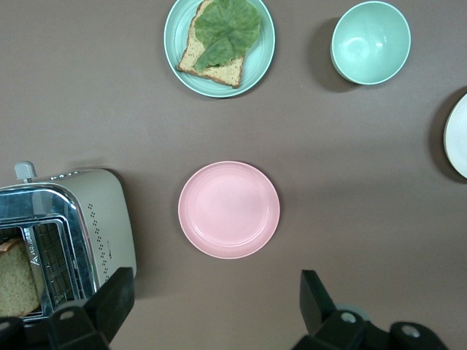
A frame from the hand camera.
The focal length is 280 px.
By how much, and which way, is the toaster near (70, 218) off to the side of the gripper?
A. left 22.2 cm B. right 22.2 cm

A

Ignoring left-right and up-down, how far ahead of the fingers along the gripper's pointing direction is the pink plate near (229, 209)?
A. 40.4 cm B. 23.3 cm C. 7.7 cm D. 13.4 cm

A

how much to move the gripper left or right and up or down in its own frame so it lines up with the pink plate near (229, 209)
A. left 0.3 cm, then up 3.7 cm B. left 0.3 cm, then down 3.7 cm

B

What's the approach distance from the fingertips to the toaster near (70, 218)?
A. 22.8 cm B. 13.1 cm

A

